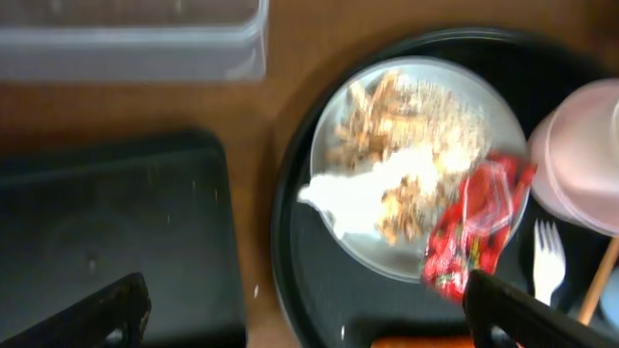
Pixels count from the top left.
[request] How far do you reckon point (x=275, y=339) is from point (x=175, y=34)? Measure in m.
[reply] 0.247 m.
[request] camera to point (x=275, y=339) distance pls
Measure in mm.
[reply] 276 mm.
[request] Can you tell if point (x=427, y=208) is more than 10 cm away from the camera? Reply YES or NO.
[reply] YES.
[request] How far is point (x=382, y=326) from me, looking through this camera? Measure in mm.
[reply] 274 mm.
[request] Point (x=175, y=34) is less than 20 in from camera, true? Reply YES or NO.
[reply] YES.
